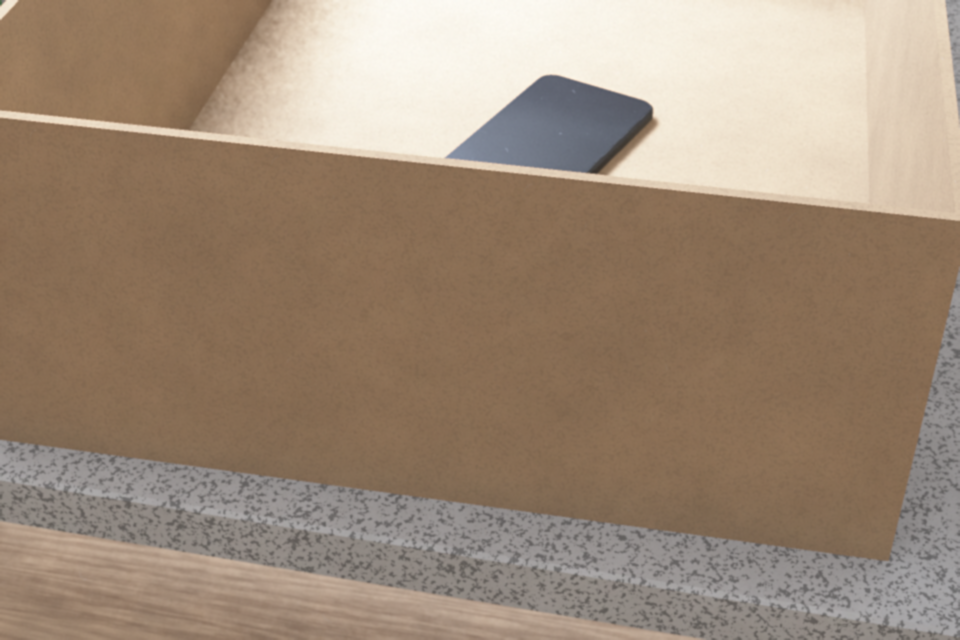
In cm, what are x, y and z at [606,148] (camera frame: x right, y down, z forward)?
(7.2, -9.7, 89.8)

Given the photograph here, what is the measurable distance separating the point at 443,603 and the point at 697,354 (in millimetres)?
1060

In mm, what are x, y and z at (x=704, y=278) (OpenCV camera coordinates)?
(84, -15, 591)

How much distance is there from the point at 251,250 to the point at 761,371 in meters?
0.20

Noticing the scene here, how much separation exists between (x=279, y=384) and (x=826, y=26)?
53.6 centimetres

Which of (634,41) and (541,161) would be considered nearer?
(541,161)

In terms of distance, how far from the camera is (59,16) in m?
0.73

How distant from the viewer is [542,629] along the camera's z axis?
1602 mm

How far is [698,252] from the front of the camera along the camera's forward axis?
58.5cm

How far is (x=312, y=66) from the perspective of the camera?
38.85 inches

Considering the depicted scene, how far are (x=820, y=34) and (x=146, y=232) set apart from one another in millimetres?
557

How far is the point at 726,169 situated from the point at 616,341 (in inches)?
12.13

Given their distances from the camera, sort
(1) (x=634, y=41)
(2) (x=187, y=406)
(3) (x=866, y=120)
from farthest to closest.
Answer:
(1) (x=634, y=41), (3) (x=866, y=120), (2) (x=187, y=406)

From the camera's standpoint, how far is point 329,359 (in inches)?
25.53

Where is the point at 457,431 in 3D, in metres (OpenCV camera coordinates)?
(-0.009, 0.046, 0.660)

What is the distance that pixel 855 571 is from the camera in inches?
25.78

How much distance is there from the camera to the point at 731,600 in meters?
0.64

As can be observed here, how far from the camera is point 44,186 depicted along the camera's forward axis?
621 millimetres

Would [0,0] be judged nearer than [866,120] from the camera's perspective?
Yes

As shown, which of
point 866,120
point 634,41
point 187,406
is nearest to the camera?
point 187,406

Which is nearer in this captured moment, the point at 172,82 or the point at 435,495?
the point at 435,495

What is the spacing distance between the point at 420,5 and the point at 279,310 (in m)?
0.47

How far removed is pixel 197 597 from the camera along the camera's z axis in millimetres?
1630
